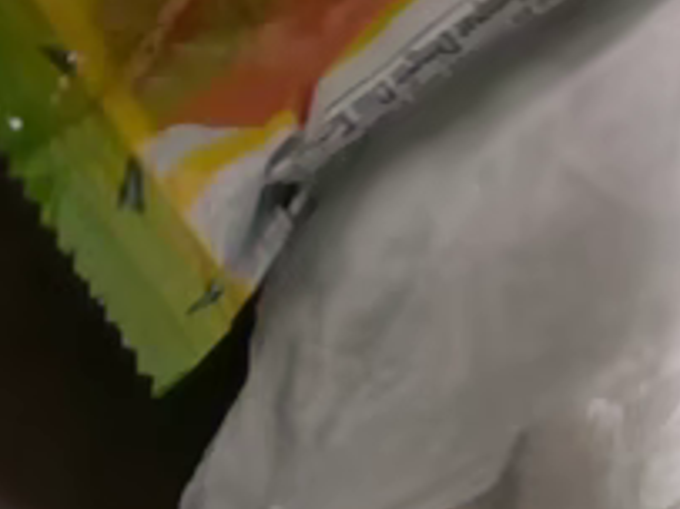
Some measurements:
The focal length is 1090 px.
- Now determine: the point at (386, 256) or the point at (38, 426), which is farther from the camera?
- The point at (38, 426).
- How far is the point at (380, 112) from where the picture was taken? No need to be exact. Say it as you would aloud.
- Nine centimetres.
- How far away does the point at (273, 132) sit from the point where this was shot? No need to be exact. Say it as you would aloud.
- Nine centimetres.
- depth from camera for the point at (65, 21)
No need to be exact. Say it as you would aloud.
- Nine centimetres.
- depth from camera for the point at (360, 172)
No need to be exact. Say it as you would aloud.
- Nine centimetres.
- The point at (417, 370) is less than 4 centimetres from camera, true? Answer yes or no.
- No.
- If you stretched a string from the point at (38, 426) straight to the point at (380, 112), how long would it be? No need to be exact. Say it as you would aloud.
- Five centimetres.
